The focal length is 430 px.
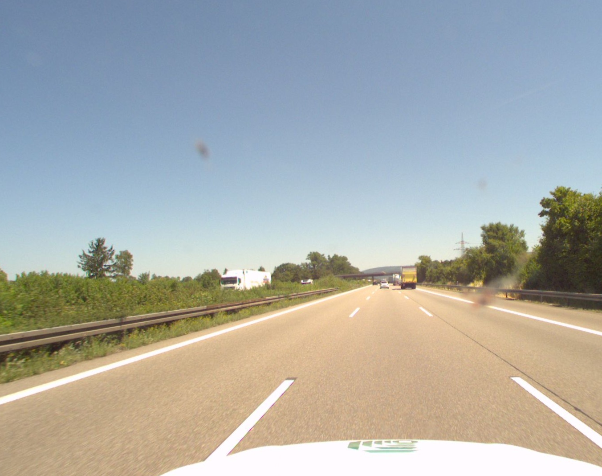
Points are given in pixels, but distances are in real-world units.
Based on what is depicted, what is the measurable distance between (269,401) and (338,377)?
5.13ft

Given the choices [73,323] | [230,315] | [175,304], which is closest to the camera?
[73,323]

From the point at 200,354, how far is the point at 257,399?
4261 millimetres

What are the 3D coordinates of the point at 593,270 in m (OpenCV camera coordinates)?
(17.13, 1.80, 22.70)

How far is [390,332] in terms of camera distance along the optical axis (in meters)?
12.3

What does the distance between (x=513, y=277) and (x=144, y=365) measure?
3914cm

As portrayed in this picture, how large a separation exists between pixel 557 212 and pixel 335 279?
4085 cm

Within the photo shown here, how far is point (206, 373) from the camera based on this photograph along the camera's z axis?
7.58 metres

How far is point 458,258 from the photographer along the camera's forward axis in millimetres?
74747

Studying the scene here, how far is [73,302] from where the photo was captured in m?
12.4

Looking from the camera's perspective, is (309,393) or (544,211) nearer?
(309,393)

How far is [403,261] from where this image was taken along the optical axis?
72.3 metres

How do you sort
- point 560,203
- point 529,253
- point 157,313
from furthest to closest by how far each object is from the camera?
point 529,253 > point 560,203 > point 157,313

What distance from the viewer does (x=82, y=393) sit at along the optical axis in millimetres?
6552

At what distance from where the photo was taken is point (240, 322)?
1738 cm

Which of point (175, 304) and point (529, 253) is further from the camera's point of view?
point (529, 253)

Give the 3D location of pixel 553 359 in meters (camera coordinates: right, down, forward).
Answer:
(4.61, 2.19, 7.08)

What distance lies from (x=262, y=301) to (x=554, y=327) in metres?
15.2

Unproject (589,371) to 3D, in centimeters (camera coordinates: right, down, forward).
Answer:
(458, 209, 604)

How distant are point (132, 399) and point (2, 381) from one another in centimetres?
277

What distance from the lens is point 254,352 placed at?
9.67 m

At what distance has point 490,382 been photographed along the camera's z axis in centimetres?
577

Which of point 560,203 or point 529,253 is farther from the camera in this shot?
point 529,253
